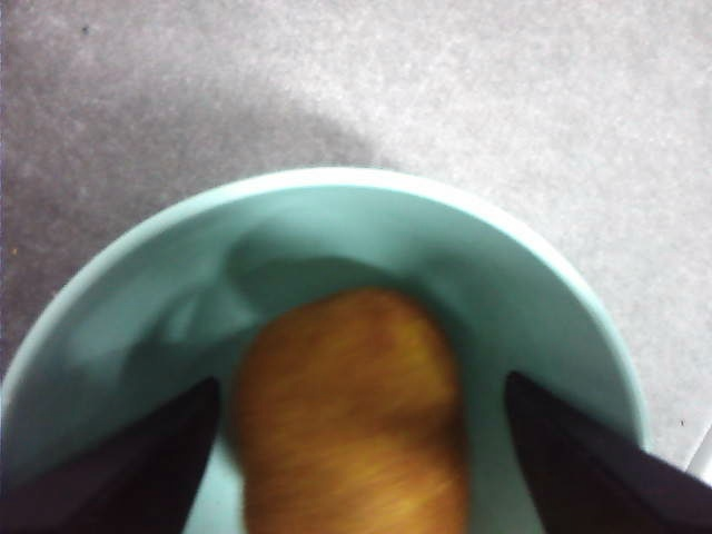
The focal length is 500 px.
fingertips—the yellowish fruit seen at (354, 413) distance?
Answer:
2.1 centimetres
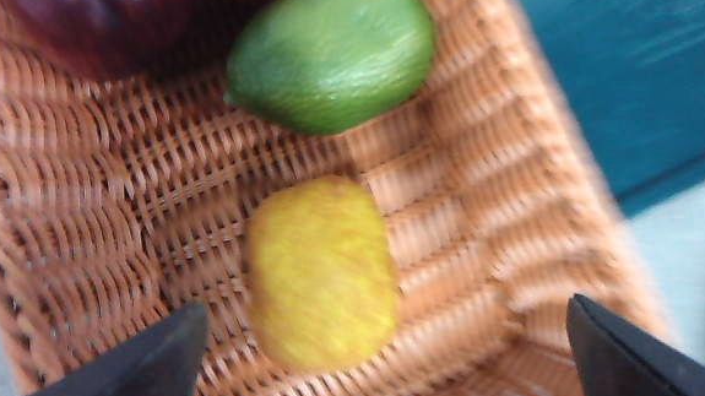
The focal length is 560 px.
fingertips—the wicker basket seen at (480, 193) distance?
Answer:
12.2 centimetres
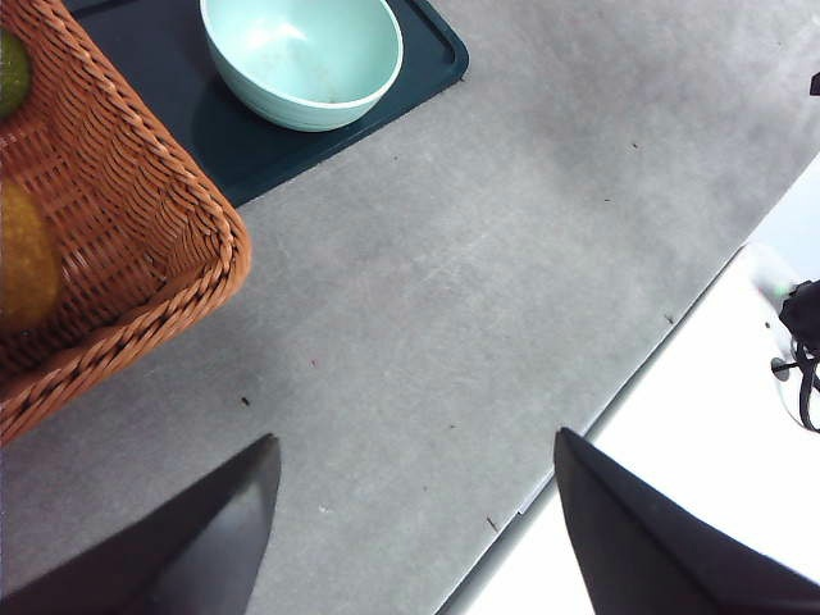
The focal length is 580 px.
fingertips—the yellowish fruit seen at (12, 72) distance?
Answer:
29.4 centimetres
